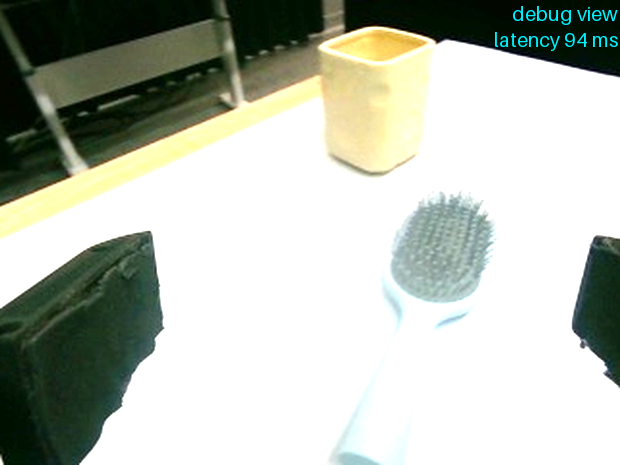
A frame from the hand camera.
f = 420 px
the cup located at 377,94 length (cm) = 14.0
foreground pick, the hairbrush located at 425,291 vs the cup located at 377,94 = hairbrush
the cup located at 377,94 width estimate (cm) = 9.9
